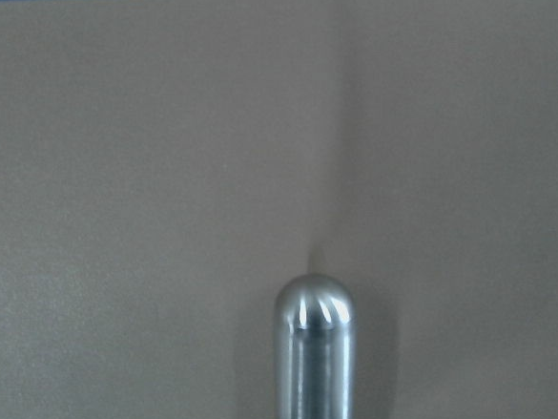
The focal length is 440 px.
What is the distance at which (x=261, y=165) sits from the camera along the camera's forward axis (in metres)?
0.135

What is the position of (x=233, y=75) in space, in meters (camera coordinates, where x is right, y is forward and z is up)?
(-0.013, 0.127, 0.038)

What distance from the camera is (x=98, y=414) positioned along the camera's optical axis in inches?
6.59

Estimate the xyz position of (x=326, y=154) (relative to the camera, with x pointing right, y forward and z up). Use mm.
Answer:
(14, 134, 17)

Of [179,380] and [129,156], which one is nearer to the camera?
[129,156]

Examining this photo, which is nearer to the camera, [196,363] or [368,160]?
[368,160]

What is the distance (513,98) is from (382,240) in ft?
0.185

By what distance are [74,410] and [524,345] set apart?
0.545ft

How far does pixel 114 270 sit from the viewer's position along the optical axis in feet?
0.483

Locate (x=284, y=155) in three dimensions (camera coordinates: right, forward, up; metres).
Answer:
(0.002, 0.134, 0.016)

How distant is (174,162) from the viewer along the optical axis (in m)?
0.135

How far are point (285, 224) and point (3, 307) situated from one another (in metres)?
0.102

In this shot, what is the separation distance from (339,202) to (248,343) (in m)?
0.060

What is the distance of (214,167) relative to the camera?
135 millimetres

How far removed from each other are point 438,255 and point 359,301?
30 millimetres

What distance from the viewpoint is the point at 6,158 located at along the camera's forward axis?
135mm

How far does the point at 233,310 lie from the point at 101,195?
2.25 inches

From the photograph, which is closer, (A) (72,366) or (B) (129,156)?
(B) (129,156)

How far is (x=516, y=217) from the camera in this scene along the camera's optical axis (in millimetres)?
140

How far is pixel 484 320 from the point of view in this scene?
0.152 metres

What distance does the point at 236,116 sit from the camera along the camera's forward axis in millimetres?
130
